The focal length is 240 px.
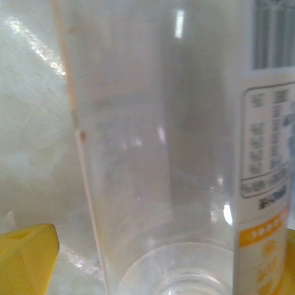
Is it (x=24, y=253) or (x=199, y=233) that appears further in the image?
(x=199, y=233)

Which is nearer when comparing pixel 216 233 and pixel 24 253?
pixel 24 253

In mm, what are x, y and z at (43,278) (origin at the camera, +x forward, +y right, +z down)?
(86, -37, 46)

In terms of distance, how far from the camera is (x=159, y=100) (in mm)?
96

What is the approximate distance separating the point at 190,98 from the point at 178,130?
0.046 ft

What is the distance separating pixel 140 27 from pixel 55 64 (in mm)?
34

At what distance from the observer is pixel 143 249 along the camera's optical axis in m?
0.112

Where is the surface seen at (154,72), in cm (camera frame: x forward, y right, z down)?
(9.3, 0.3, -2.9)

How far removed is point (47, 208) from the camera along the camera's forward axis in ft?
0.334

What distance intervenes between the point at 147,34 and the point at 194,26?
1.8 cm

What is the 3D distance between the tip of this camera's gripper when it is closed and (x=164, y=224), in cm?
1.7

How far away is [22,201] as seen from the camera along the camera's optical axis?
0.326 feet

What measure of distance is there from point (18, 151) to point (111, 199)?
0.041 meters

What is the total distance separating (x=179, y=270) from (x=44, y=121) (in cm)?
9.1

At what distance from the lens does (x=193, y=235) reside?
11.3 cm

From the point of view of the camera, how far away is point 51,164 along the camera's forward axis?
3.82 inches

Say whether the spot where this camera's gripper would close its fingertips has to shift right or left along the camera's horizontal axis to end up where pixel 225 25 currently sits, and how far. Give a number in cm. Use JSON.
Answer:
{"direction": "right", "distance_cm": 2.5}

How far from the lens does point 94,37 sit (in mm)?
87

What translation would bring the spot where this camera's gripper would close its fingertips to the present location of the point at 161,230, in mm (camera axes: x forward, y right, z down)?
(18, 1, 3)

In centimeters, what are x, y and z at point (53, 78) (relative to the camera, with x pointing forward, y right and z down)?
(8.9, -3.4, -2.5)

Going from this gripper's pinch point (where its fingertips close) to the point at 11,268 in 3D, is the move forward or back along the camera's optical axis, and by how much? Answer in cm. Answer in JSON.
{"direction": "back", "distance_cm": 2.5}

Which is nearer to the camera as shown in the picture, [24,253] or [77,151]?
[24,253]

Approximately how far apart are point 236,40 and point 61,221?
0.339 ft

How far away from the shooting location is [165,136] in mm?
100

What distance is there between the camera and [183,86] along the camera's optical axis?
0.096 meters
